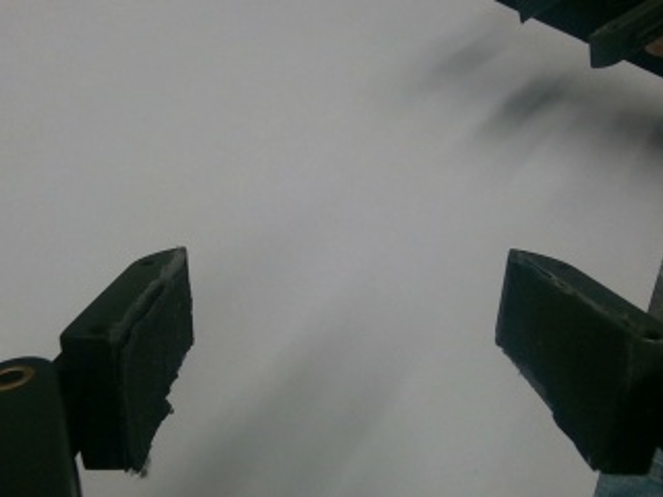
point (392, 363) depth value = 21 centimeters
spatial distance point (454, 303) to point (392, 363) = 5 centimeters
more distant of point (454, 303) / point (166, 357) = Point (454, 303)
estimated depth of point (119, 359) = 7 centimeters
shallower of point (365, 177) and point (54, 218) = Point (54, 218)
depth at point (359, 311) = 22 centimeters
